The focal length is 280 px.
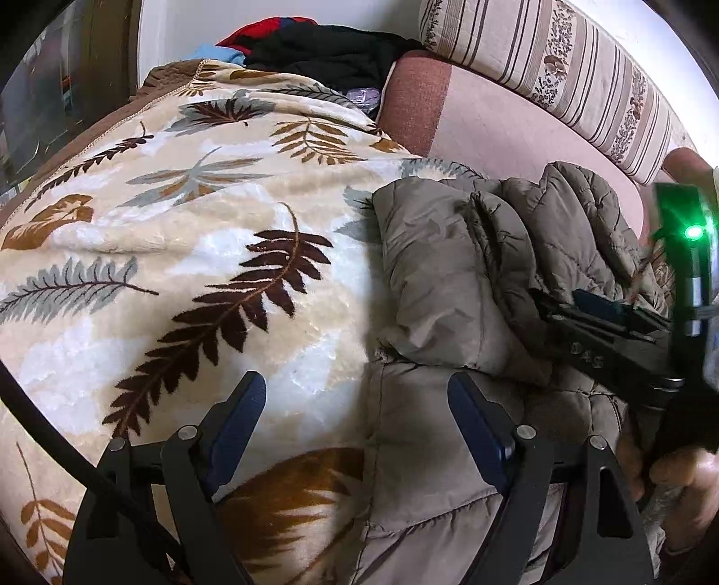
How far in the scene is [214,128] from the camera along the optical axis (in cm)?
29.6

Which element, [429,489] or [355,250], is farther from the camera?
[355,250]

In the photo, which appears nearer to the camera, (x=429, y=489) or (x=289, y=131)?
(x=429, y=489)

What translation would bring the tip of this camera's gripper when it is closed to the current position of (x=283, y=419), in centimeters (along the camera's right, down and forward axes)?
(-4.1, 3.1, 0.9)

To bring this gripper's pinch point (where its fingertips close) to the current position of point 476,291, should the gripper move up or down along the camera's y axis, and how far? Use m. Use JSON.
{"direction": "up", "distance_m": 0.040}

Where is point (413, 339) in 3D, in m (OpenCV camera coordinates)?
(0.030, 0.021, 0.146)

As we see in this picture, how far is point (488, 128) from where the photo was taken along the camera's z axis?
1.262 ft

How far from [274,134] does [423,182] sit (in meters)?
0.224

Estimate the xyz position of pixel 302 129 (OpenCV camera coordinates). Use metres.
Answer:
(-0.077, -0.236, 0.325)

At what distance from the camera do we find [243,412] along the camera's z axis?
8.7cm

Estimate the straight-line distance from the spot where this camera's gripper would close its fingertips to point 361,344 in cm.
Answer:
5.2

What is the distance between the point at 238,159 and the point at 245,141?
0.159ft

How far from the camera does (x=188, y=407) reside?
0.407ft

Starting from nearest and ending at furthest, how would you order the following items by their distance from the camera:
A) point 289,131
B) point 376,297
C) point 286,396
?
point 286,396 < point 376,297 < point 289,131

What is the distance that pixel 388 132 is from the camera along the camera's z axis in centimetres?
43.9

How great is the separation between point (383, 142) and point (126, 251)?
380 mm

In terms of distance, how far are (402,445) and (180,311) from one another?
154 mm

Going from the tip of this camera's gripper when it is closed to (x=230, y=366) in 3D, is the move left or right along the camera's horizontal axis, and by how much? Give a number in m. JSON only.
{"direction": "left", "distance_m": 0.074}

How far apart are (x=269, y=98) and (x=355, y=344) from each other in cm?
39.5

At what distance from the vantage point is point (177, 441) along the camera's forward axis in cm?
6.3

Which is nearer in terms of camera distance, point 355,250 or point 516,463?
point 516,463

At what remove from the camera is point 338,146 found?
0.340 meters

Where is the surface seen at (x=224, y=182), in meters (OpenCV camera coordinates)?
(-0.136, -0.120, 0.242)

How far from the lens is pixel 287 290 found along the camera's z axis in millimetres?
184

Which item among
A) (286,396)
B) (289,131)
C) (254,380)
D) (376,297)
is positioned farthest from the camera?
(289,131)

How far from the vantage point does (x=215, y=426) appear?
72mm

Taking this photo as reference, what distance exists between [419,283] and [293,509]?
144 millimetres
